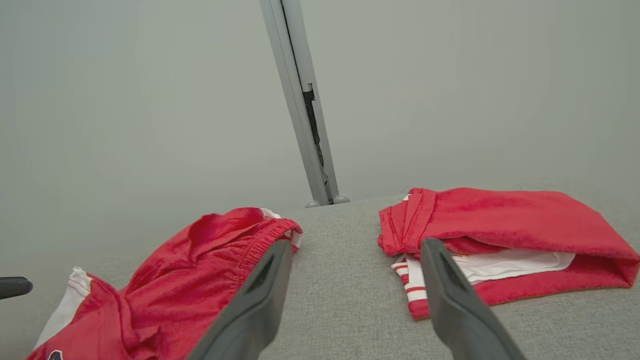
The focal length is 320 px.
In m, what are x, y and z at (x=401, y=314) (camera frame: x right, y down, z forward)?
(0.065, 0.108, 0.243)

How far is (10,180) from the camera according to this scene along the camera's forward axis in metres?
0.821

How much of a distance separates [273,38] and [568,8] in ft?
1.819

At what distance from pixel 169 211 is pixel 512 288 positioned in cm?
79.0

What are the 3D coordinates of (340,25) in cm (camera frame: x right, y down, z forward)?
(3.9, -28.8, 64.1)

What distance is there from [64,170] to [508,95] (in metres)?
1.005

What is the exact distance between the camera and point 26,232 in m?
0.883

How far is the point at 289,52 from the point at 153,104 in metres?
0.308

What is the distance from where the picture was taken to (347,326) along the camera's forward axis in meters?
0.243

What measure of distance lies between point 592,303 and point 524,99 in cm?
55.3

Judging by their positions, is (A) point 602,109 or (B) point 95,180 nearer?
(A) point 602,109

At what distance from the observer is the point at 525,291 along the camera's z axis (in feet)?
0.761

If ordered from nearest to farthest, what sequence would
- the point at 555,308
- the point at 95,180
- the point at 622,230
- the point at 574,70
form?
the point at 555,308
the point at 622,230
the point at 574,70
the point at 95,180

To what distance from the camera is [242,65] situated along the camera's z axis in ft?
2.238

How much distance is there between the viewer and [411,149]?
2.368ft

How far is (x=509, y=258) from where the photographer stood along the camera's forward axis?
262 millimetres

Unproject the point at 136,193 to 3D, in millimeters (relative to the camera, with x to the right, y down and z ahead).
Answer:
(-437, 35, 813)

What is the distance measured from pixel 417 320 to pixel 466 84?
56.6 centimetres

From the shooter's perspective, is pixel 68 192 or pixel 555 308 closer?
pixel 555 308

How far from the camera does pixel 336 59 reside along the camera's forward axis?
66.5cm

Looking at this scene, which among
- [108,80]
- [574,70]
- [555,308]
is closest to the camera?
[555,308]

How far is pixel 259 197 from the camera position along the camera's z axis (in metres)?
0.794

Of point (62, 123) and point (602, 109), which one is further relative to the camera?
point (62, 123)
